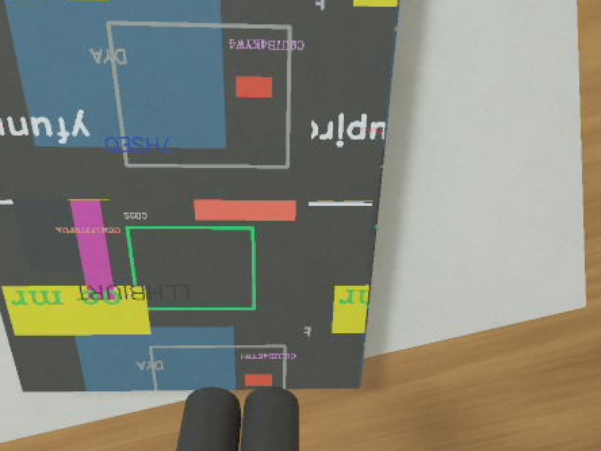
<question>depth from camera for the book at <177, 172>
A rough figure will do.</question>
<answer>21 centimeters</answer>
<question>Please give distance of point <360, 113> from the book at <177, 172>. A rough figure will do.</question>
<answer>7 centimeters</answer>
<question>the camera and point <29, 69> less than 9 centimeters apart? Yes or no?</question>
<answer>no</answer>
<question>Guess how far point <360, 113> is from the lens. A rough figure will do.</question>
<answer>20 centimeters</answer>
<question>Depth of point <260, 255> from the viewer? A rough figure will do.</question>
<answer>22 centimeters</answer>
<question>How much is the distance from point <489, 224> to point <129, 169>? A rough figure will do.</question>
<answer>14 centimeters</answer>
